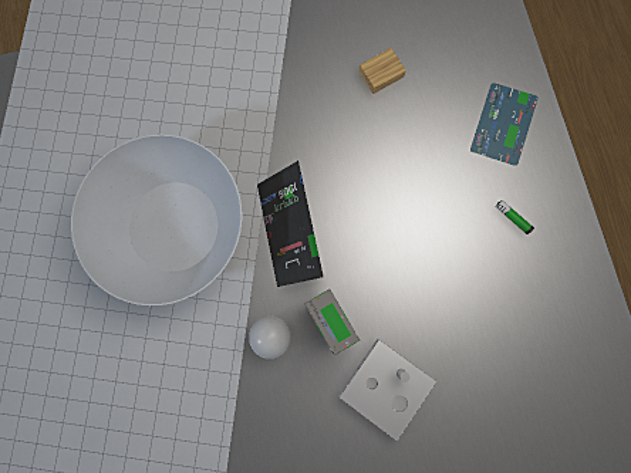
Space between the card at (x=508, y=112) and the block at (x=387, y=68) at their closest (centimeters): 9.6
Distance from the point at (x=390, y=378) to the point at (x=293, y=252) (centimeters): 16.2
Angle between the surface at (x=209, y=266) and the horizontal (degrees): 56
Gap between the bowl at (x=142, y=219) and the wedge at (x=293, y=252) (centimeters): 4.1
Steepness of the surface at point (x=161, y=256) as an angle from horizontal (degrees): 0
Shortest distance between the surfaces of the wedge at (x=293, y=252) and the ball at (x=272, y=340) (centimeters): 3.4
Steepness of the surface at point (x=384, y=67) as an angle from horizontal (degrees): 0
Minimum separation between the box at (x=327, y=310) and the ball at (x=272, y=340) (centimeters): 2.8
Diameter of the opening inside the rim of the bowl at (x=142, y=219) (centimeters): 17.0
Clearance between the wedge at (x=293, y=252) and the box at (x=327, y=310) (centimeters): 1.5
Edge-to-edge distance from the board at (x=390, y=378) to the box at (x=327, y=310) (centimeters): 2.2
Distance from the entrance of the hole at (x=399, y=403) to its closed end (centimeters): 0.6
